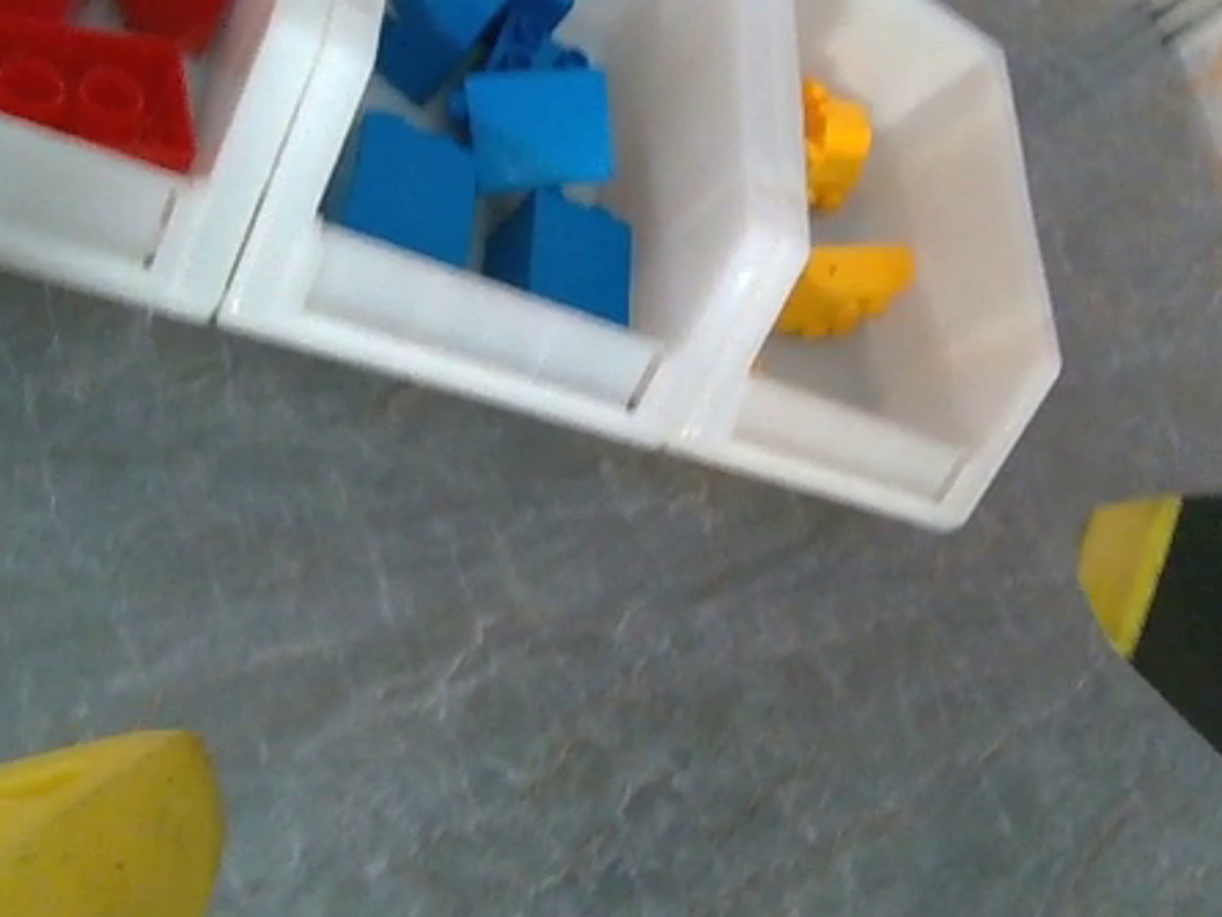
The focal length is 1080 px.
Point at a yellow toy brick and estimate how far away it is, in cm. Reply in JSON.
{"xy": [852, 284], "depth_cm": 37.1}
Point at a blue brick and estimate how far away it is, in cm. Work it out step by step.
Position in the image: (539, 124)
Edge pixels: (469, 135), (612, 124)
Size in pixels = sqrt((612 - 469)^2 + (135 - 124)^2) = 143 px
Real size: about 3.9 cm
Distance = focal length * real size / size in pixels = 1080 * 3.9 / 143 = 29.5 cm
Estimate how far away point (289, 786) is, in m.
0.236
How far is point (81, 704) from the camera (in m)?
0.217
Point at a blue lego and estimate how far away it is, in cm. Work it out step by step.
Position in the image: (558, 248)
Edge pixels: (500, 225), (631, 275)
Size in pixels = sqrt((631 - 500)^2 + (275 - 225)^2) = 140 px
Real size: about 3.9 cm
Distance = focal length * real size / size in pixels = 1080 * 3.9 / 140 = 30.1 cm
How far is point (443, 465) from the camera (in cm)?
28.9
